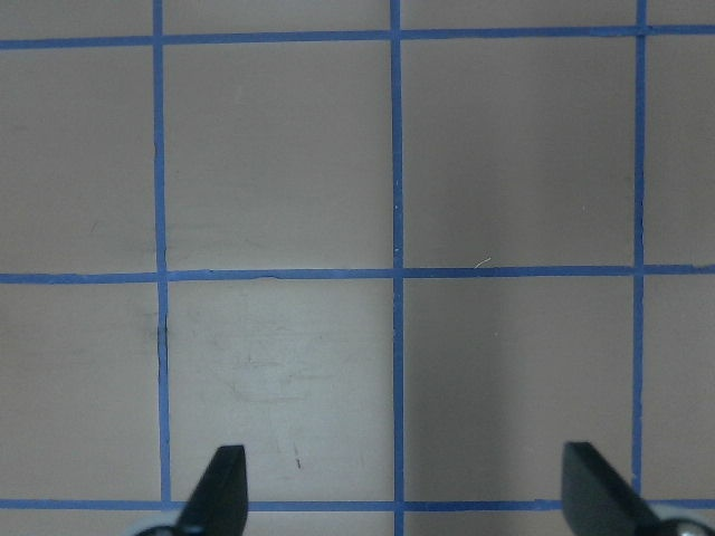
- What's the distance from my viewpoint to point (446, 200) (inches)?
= 20.5
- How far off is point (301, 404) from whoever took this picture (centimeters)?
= 52.9
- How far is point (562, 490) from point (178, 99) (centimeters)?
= 50.6
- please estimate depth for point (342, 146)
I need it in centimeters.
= 52.1
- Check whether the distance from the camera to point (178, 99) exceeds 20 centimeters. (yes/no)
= Yes.
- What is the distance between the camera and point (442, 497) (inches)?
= 20.8
